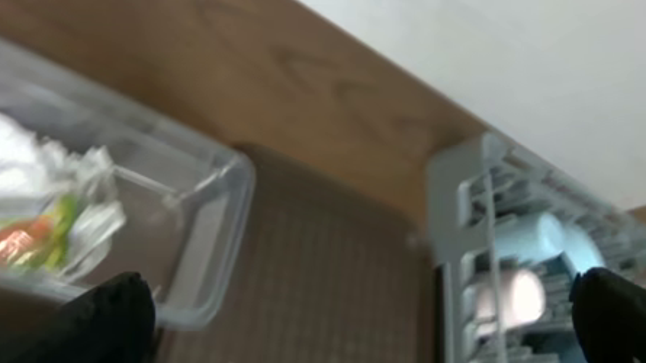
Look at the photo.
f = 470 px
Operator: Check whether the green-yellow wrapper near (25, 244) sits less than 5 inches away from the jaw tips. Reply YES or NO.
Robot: NO
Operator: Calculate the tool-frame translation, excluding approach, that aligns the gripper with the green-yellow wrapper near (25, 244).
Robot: left by 8.6 inches and down by 5.1 inches
